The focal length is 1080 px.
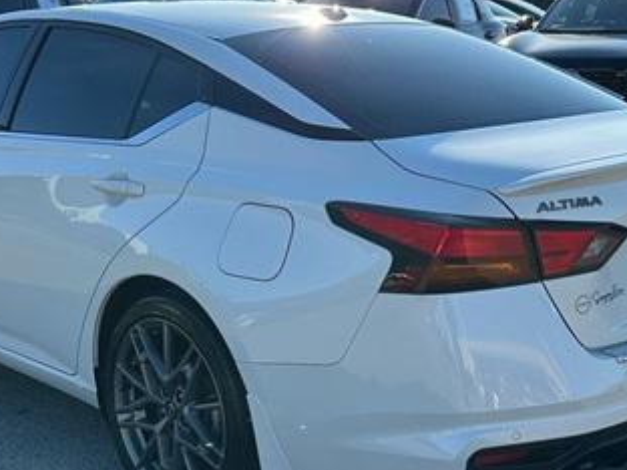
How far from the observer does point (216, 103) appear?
131 inches

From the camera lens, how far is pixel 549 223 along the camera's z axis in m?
2.72

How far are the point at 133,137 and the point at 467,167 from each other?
120 cm

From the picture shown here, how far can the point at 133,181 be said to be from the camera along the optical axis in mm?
3392

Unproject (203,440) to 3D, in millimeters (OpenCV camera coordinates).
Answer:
(-335, 628, 3293)

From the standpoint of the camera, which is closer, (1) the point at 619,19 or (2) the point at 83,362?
(2) the point at 83,362

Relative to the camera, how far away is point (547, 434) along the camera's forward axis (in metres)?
2.70

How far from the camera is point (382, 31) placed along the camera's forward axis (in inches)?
159

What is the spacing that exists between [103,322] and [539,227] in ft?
5.07

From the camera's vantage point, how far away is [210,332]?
123 inches

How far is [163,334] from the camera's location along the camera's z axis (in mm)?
3336

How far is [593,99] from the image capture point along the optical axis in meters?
3.88

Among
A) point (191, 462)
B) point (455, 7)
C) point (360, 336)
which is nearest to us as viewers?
point (360, 336)

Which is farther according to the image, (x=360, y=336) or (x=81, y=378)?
(x=81, y=378)

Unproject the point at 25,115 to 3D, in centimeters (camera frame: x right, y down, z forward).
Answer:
(-108, -45, 400)

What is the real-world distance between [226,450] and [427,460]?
0.70 metres

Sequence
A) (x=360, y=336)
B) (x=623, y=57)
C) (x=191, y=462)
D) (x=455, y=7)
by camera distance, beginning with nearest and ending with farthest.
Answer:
1. (x=360, y=336)
2. (x=191, y=462)
3. (x=623, y=57)
4. (x=455, y=7)

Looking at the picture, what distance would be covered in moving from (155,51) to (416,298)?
1.46 metres

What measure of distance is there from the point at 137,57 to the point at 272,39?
48 centimetres

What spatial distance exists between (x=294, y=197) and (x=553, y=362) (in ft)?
2.65

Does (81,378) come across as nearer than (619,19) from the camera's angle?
Yes

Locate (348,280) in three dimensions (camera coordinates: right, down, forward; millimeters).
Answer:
(90, 116, 2773)

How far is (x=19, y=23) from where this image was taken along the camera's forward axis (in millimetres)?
4242
